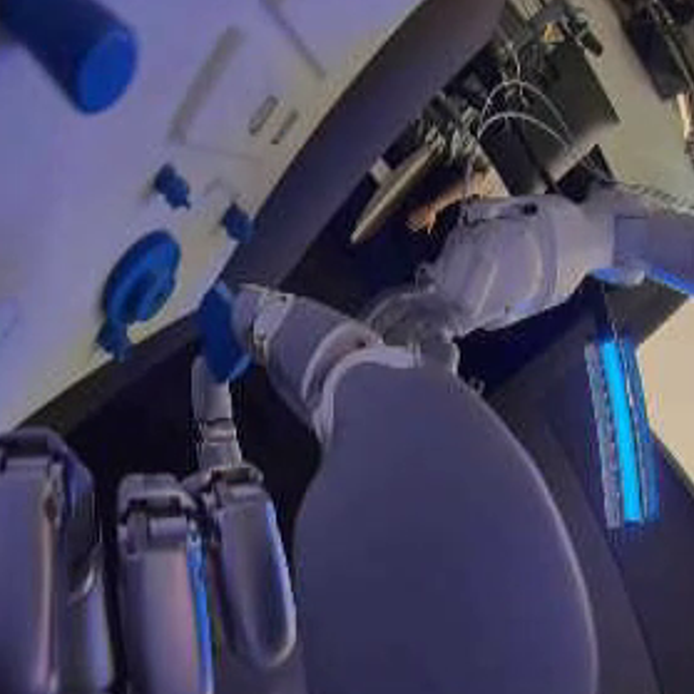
The photo places the spot at <458, 113> at a depth of 119.5 cm.
The photo places the spot at <200, 195> at a depth of 20.6 cm.
The photo places the spot at <205, 230> at a depth of 25.1 cm.
The photo places the spot at <187, 254> at a depth of 25.1 cm.
The photo places the spot at <486, 351> at a depth of 291.6 cm.
The photo places the spot at <50, 133> at a depth of 7.9 cm.
The spot at <200, 195> lies at a distance from the spot at <227, 252> of about 12.7 cm.
From where the picture was taken, the spot at <227, 252> is about 33.1 cm away.
